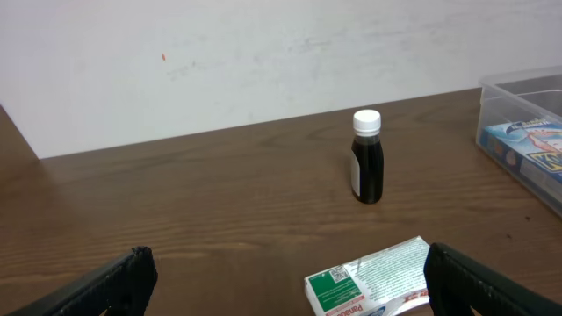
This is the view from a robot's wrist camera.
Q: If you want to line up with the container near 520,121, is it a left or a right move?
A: The container near 520,121? right.
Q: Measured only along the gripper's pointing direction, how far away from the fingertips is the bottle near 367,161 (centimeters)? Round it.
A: About 22 cm along the axis.
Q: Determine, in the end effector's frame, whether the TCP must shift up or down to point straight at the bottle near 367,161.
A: Move down.
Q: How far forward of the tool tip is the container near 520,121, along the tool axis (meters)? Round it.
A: 0.24 m along the approach axis.
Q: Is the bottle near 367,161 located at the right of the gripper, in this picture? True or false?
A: True
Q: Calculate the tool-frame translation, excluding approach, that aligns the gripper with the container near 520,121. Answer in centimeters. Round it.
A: Go 28 cm right and 3 cm down.
